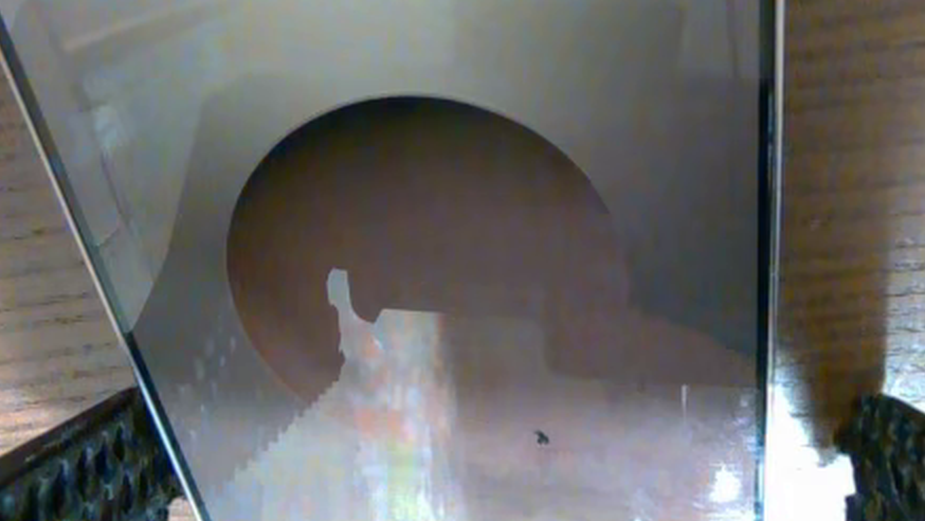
fingertips to the phone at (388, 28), full move in tool frame pls
Measure in m.
Estimate: 0.012 m to the left, 0.057 m up and 0.004 m back.
